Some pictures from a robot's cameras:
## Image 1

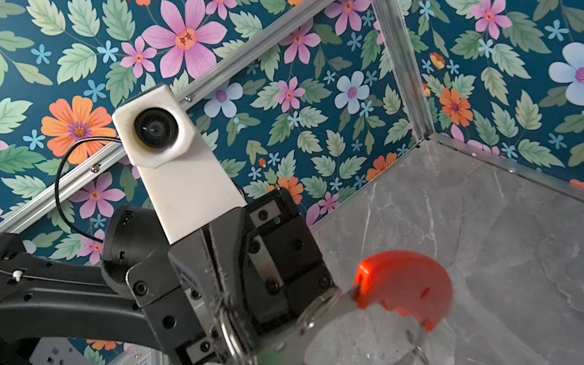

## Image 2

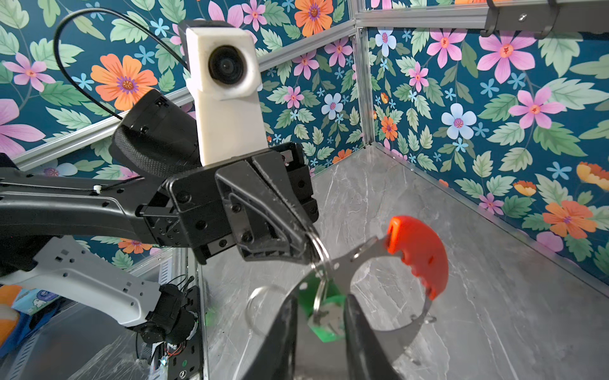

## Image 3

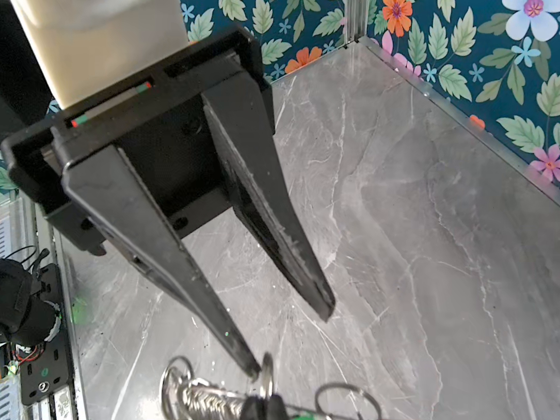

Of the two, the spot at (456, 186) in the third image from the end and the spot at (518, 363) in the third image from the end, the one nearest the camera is the spot at (518, 363) in the third image from the end.
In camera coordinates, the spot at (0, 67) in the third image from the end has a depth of 21 inches.
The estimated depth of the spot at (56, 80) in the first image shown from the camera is 22 inches.
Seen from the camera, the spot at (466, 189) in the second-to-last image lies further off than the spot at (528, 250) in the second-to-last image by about 5 inches.
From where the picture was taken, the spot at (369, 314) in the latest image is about 19 inches away.
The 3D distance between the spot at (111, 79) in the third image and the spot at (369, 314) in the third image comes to 17 inches.
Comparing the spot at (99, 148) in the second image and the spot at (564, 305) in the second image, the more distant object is the spot at (99, 148) in the second image.
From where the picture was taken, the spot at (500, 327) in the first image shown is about 19 inches away.
